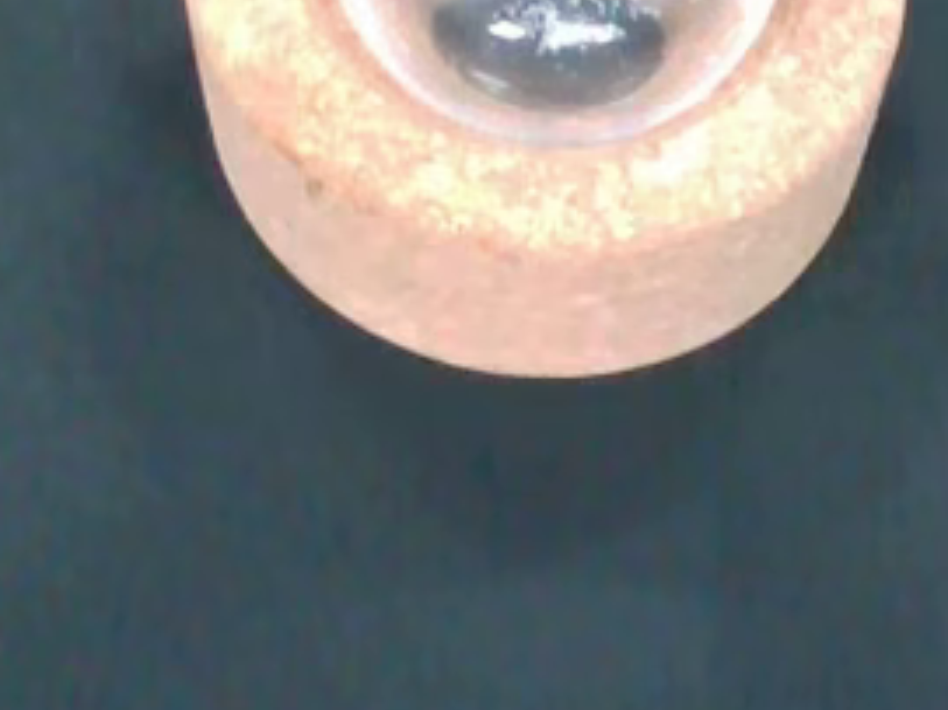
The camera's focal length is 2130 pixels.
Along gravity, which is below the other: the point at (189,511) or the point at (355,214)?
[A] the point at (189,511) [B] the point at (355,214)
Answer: A
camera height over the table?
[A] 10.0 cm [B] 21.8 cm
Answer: B
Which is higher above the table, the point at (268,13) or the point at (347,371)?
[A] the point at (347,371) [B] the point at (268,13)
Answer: B
